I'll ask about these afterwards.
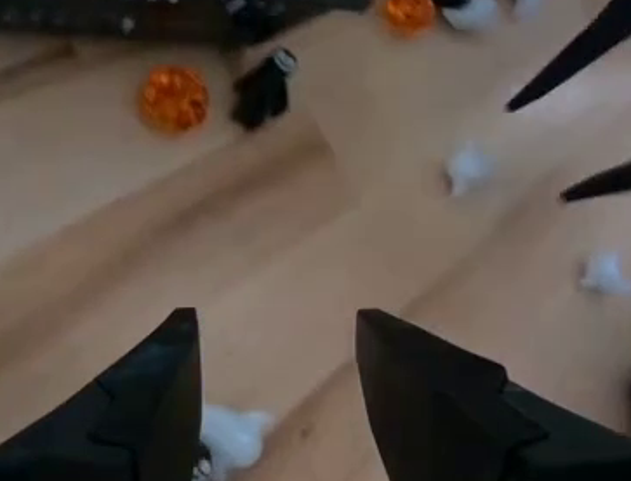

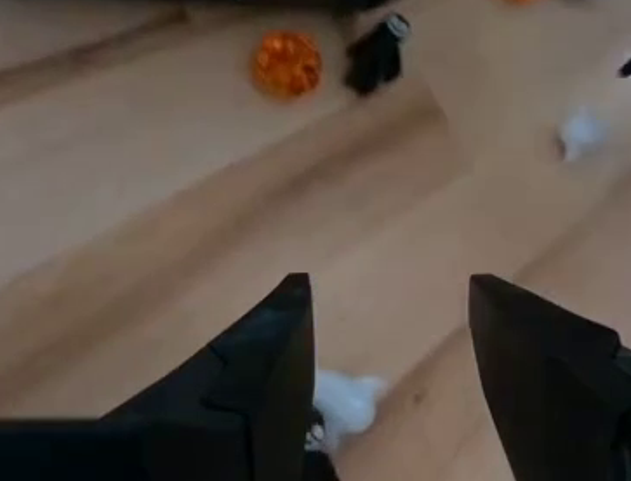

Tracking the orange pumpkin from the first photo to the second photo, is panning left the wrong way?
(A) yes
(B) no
A

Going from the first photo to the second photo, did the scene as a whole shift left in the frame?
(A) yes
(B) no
B

